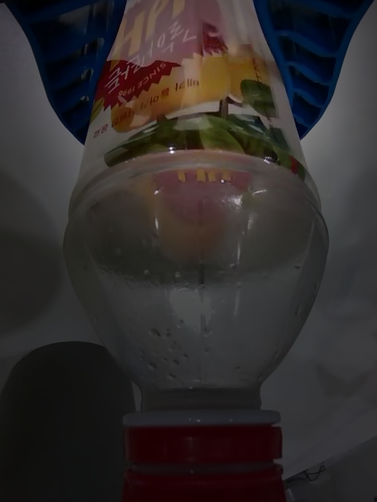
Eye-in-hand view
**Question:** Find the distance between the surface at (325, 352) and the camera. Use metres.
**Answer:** 0.518

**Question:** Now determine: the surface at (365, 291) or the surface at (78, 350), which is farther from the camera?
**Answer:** surface at (365, 291)

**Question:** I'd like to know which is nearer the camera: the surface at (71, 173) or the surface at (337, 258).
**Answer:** surface at (71, 173)

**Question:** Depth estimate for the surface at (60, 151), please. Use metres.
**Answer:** 0.280

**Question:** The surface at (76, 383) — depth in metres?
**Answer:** 0.340

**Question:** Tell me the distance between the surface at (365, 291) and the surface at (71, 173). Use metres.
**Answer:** 0.423

